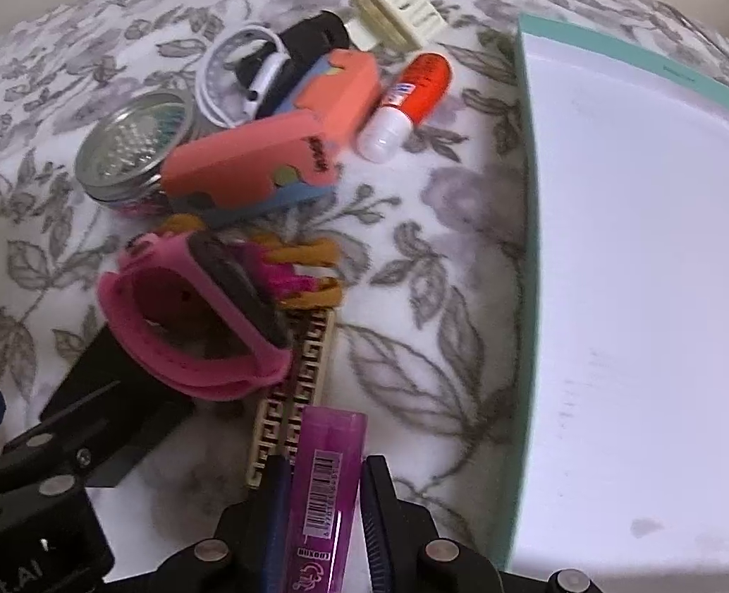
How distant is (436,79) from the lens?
0.198 metres

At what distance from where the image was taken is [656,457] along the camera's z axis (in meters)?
0.132

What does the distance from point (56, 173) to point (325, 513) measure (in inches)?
10.42

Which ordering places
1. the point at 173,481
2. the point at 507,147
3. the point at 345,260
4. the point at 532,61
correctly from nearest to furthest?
the point at 173,481
the point at 345,260
the point at 507,147
the point at 532,61

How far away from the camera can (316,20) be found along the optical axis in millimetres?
212

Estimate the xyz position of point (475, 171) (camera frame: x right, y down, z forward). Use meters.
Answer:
(0.052, -0.059, 0.194)

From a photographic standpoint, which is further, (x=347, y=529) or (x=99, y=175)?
(x=99, y=175)

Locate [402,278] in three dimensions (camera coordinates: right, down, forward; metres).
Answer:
(0.015, -0.007, 0.172)

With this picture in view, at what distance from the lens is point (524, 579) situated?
6.7cm

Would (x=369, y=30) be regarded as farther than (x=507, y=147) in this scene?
Yes

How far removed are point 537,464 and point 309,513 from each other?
0.082m

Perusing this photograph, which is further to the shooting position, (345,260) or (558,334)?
(345,260)

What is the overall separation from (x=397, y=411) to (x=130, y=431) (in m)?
0.092

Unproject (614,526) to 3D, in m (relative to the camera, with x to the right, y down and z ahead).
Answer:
(0.095, 0.079, 0.123)

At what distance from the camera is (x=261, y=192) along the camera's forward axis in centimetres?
17.4

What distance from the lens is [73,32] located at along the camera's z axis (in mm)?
332

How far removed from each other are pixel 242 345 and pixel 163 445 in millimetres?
51

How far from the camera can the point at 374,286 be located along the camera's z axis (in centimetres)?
17.1

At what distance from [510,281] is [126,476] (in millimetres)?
173

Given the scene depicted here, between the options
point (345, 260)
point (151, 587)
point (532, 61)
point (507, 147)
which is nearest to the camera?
point (151, 587)

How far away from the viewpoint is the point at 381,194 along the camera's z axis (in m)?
0.191

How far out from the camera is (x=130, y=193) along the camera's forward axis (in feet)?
0.571

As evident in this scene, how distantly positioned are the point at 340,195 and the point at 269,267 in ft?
0.223
